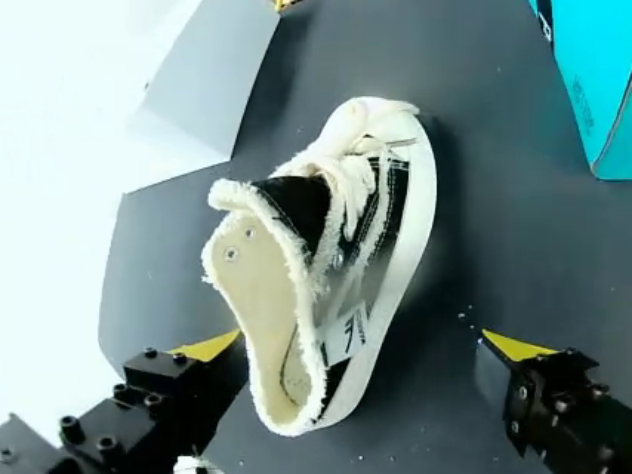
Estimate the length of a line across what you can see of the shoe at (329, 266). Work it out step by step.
True span ≈ 14.9 cm
Endpoints: (230, 306), (431, 226)
Apparent span = √((431 - 230)² + (306 - 226)²) = 216 px
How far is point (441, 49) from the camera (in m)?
0.272
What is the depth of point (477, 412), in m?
0.174
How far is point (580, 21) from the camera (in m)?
0.125
